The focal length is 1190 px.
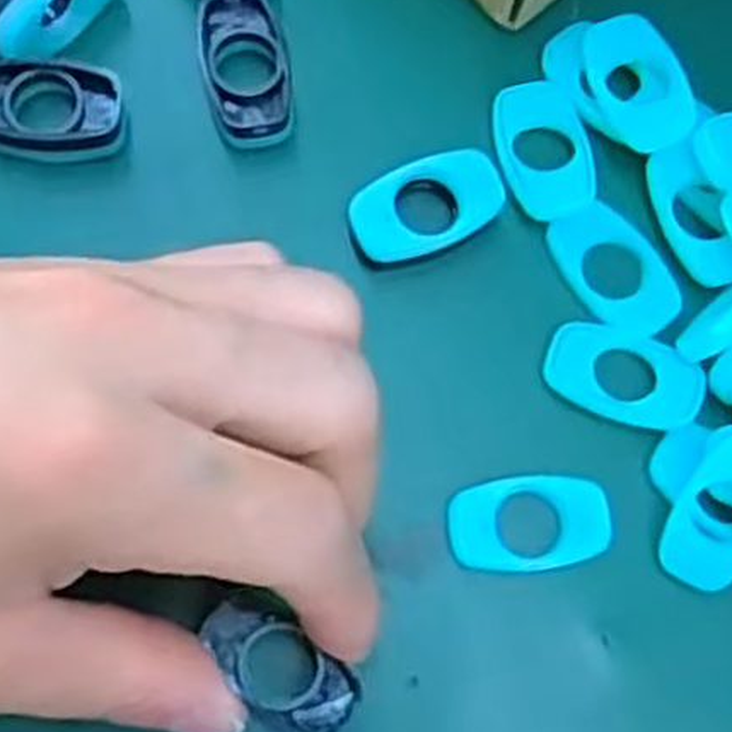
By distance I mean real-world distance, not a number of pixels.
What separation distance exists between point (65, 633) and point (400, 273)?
10.6cm

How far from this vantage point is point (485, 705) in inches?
9.19

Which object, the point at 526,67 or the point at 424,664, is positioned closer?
the point at 424,664

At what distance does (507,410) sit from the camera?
0.246 metres

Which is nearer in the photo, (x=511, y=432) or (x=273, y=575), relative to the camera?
(x=273, y=575)

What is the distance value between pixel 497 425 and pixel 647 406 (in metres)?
0.031

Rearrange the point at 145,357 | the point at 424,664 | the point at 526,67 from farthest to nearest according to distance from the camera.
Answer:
the point at 526,67, the point at 424,664, the point at 145,357

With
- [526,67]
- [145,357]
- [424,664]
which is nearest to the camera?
[145,357]

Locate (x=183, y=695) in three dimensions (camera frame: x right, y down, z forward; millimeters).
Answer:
(-32, 58, 210)

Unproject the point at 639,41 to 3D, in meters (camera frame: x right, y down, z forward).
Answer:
(0.060, -0.071, 0.262)

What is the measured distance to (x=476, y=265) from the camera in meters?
0.256

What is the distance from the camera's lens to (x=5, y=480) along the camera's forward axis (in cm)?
16.7

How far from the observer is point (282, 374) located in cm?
19.4

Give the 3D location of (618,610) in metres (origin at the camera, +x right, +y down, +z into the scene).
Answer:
(0.051, 0.049, 0.237)

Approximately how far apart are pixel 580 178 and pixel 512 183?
1.5 cm

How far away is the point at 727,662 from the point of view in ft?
0.773

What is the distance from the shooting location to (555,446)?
9.58 inches

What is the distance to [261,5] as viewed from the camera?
26.4 centimetres

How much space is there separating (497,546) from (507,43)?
11.3 cm

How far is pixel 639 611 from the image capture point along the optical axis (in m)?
0.237

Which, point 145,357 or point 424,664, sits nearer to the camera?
point 145,357

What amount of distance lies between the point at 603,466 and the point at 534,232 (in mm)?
52

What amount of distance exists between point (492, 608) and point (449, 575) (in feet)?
0.035
